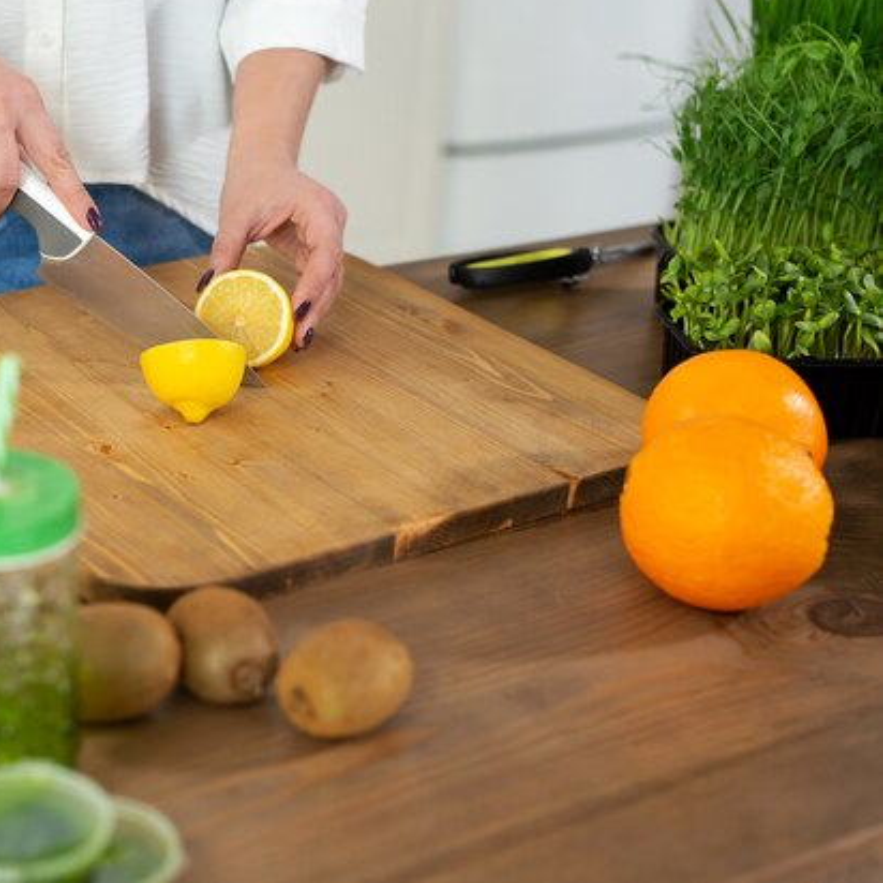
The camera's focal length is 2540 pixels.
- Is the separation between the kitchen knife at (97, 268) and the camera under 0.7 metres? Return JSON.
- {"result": false}
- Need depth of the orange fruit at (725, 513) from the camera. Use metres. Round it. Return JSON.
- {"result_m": 1.1}
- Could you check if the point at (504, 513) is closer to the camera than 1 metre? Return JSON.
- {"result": false}
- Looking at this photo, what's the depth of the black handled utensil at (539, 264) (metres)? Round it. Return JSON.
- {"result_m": 1.6}
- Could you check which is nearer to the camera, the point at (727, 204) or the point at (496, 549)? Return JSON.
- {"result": "point at (496, 549)"}
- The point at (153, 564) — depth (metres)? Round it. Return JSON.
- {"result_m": 1.2}
